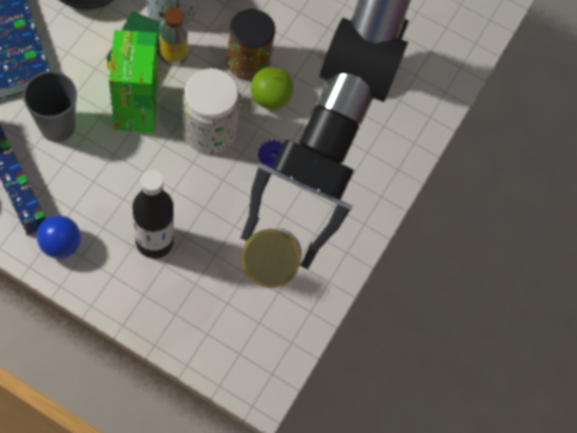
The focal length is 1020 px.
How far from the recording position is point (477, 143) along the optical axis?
2697mm

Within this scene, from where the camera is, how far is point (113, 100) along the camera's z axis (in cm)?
155.3

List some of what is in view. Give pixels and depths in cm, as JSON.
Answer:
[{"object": "cup", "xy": [50, 101], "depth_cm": 161.7}, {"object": "ball", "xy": [59, 237], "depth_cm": 149.9}, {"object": "jar", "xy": [210, 111], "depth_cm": 152.8}]

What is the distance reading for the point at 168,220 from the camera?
145.2cm

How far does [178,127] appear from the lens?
1.660 m

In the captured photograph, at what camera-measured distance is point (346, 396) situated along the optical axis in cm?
240.3

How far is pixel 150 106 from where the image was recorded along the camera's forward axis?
5.143 feet

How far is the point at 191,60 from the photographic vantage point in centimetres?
171.0

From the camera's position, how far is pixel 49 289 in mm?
1533
